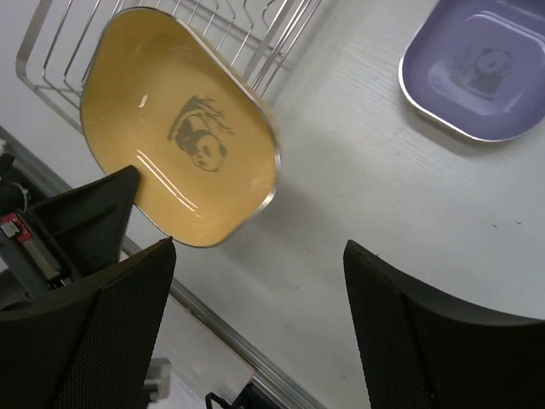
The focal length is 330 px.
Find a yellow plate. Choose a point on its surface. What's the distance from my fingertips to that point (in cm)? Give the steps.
Where the fingertips would meet: at (258, 246), depth ~ 14.9 cm
Yellow plate: at (167, 111), depth ~ 25.4 cm
Ahead = object depth - fingertip depth = 25.4 - 14.9 = 10.5 cm
Right of the fingertips ~ -7.4 cm
Down from the fingertips ~ -9.2 cm
Distance = sqrt(ahead**2 + right**2 + down**2) = sqrt(10.5**2 + (-7.4)**2 + (-9.2)**2) = 15.8 cm
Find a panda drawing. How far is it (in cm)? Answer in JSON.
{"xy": [192, 132], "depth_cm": 25.5}
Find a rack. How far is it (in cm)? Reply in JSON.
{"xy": [256, 34], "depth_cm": 44.1}
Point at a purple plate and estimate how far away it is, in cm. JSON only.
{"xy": [472, 67], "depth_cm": 34.7}
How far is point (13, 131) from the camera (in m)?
0.619
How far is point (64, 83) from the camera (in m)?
0.570
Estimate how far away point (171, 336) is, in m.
0.497
